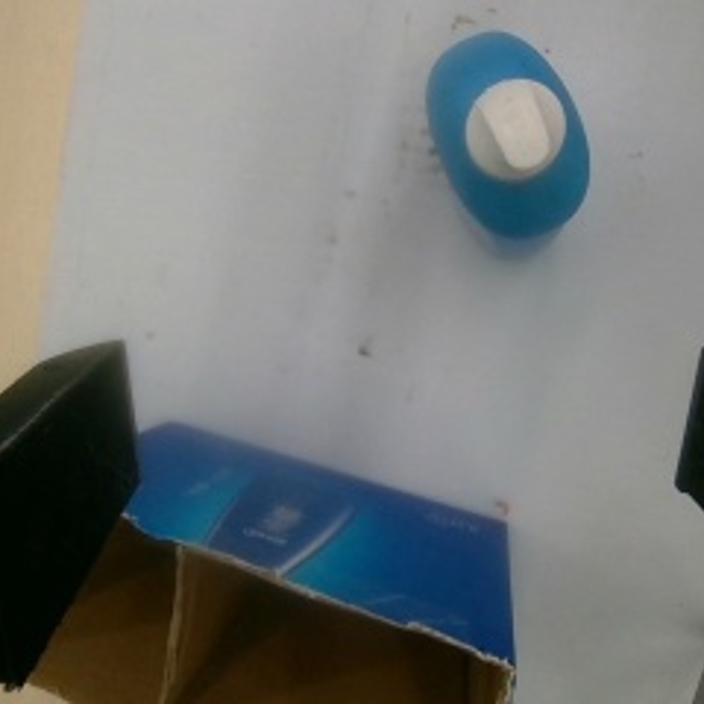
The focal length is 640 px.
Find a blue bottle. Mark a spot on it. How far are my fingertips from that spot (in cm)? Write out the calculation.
Where the fingertips would meet: pixel (397, 394), depth ~ 11.4 cm
Blue bottle: pixel (506, 121), depth ~ 20.5 cm
Forward = object depth - fingertip depth = 20.5 - 11.4 = 9.1 cm
Right of the fingertips ~ 4.3 cm
Down from the fingertips ~ -8.2 cm
Distance = sqrt(forward**2 + right**2 + down**2) = sqrt(9.1**2 + 4.3**2 + (-8.2)**2) = 13.0 cm
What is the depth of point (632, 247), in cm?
38.3
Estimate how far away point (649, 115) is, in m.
0.373
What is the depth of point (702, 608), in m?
0.398
